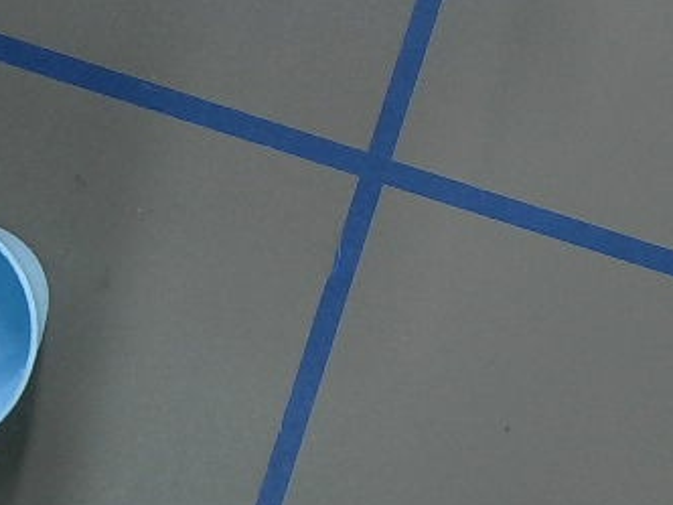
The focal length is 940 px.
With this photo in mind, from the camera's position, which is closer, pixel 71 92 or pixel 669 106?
pixel 71 92

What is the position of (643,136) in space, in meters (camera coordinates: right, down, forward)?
(0.127, -0.048, 0.390)

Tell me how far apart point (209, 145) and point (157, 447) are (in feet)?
0.397

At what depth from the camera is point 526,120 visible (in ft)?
1.256

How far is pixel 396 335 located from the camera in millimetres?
382

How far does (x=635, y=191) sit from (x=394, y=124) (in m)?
0.105

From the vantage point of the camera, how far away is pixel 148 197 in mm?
364

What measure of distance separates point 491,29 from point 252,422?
185 mm

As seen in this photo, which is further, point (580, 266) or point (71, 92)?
point (580, 266)

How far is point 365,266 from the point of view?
37.8 cm

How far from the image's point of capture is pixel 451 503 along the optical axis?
0.390m

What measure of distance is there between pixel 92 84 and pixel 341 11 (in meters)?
0.102

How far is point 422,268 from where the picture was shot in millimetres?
381

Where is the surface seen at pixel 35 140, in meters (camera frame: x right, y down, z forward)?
(-0.116, -0.043, 0.356)

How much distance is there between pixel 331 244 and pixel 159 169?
74 millimetres

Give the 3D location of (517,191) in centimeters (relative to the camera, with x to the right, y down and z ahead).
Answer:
(7.4, -2.5, 38.4)

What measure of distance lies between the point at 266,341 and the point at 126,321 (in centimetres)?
5.6

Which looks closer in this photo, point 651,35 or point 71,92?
point 71,92

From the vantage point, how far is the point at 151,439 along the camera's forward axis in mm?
371

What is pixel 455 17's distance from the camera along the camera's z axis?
0.375m

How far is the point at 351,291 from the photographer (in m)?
0.378
